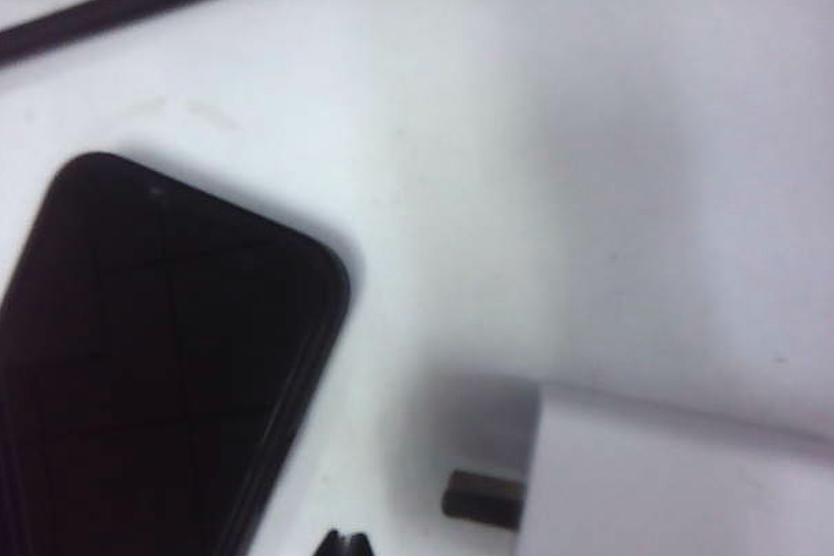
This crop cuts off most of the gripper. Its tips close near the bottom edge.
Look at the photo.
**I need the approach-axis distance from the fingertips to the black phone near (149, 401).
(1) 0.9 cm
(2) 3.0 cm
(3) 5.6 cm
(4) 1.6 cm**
(3) 5.6 cm

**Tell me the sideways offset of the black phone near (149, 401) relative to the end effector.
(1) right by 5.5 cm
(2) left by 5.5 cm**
(2) left by 5.5 cm

